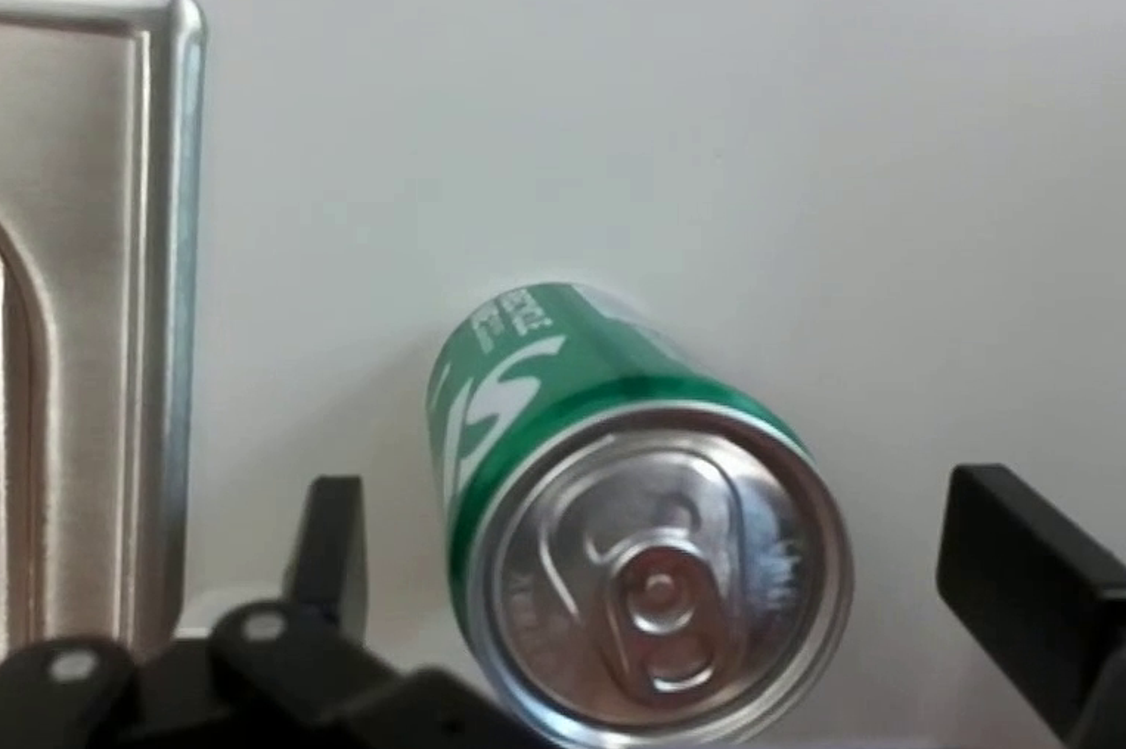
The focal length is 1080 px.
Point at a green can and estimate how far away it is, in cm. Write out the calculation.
Pixel: (648, 537)
Endpoints: (448, 539), (824, 483)
Span in the image = √((824 − 448)² + (539 − 483)²) = 380 px
Real span ≈ 5.8 cm
Distance = focal length × real span ÷ span in the image = 1080 × 5.8 ÷ 380 = 16.5 cm
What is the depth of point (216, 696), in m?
0.112
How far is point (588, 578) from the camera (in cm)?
16.4
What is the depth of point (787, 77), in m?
0.247
